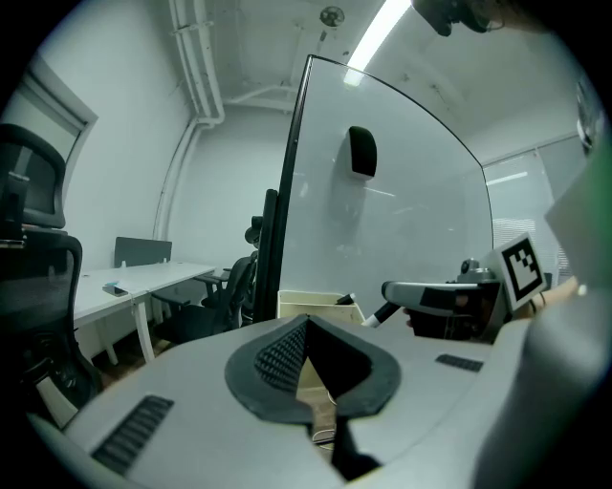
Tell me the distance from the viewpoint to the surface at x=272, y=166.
1792 mm.
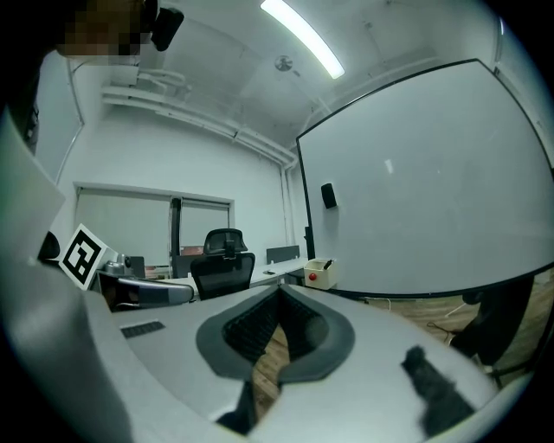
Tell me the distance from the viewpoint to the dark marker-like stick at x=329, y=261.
483 mm.
